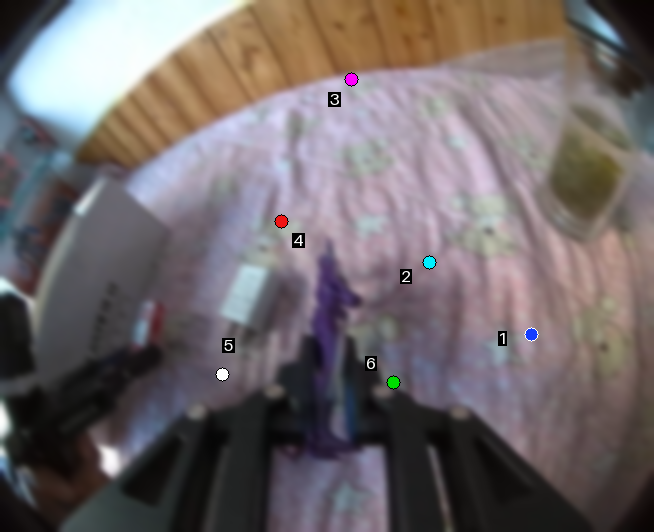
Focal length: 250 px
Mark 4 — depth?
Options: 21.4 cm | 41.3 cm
21.4 cm

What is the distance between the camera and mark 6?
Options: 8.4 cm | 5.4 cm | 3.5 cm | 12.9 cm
12.9 cm

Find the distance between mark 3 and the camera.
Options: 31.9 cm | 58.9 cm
31.9 cm

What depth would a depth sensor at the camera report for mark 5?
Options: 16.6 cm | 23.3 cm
16.6 cm

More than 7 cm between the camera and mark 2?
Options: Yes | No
Yes

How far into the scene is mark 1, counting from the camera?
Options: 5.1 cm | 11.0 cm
11.0 cm

